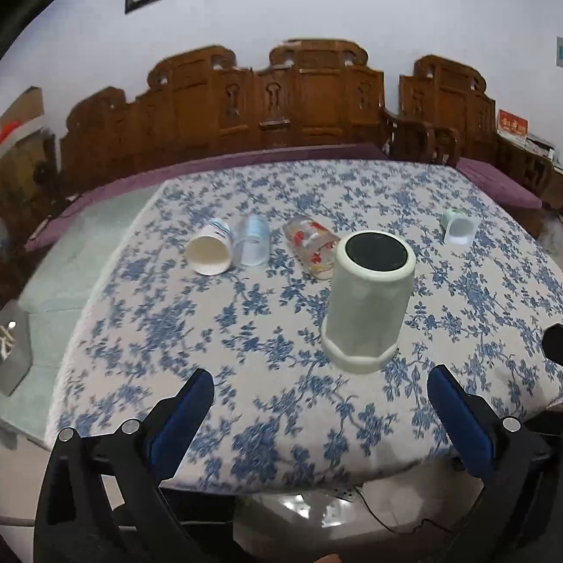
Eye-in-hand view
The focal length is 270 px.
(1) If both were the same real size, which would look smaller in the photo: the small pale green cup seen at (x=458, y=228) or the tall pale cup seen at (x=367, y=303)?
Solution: the small pale green cup
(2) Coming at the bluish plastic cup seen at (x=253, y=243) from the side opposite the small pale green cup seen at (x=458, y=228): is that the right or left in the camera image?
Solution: left
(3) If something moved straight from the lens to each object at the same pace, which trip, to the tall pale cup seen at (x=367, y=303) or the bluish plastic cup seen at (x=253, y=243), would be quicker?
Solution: the tall pale cup
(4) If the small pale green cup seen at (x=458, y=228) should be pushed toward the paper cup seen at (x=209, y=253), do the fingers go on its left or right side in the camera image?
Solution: right
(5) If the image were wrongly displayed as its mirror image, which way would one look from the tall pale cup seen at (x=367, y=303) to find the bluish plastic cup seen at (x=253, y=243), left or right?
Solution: right
